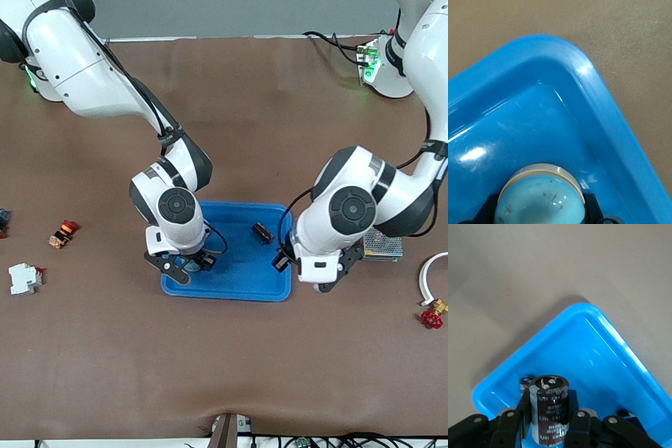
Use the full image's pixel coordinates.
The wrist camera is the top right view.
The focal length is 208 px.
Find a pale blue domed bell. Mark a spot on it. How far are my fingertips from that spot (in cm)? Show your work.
Where the fingertips would meet: at (541, 202), depth: about 16.4 cm
Pale blue domed bell: at (541, 209), depth: about 11.4 cm
Forward = object depth - fingertip depth = 11.4 - 16.4 = -5.0 cm
Right of the fingertips: about 0.3 cm
Down from the fingertips: about -1.4 cm
Distance = sqrt(forward^2 + right^2 + down^2) = sqrt((-5.0)^2 + 0.3^2 + (-1.4)^2) = 5.2 cm
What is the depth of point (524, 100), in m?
0.146
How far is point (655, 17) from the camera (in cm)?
14.4
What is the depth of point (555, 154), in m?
0.149
